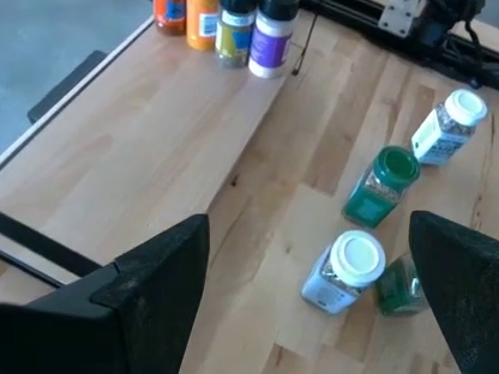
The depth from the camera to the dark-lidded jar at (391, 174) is 37.7 cm.
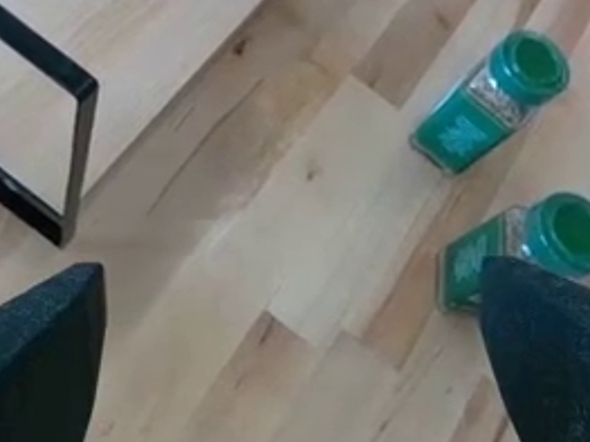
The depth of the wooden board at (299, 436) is 40.1 cm.
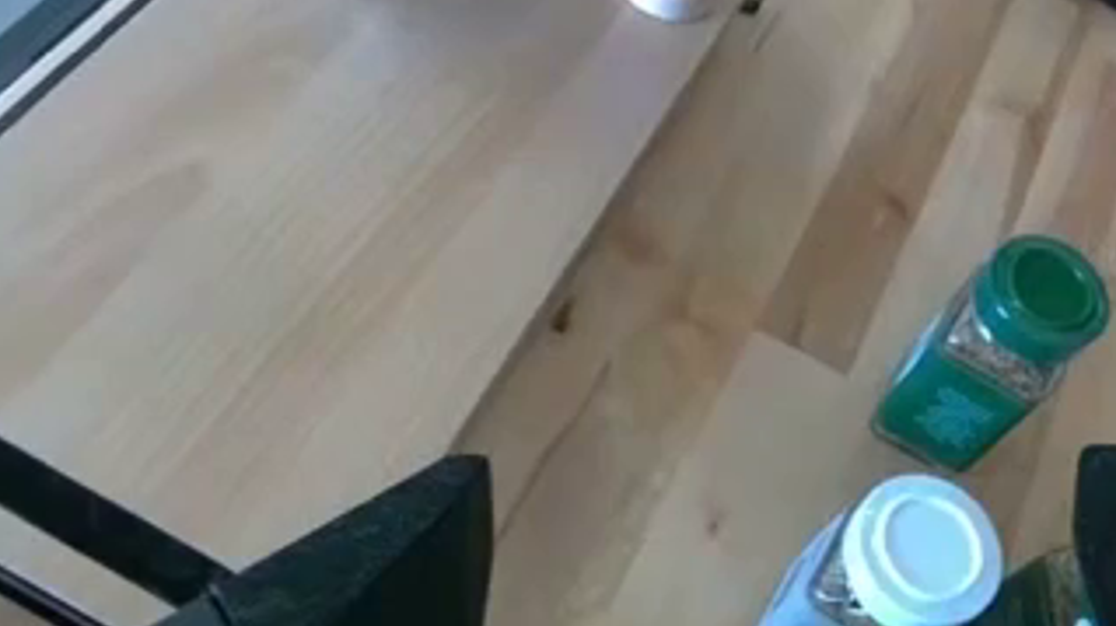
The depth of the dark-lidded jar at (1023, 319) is 37.6 cm.
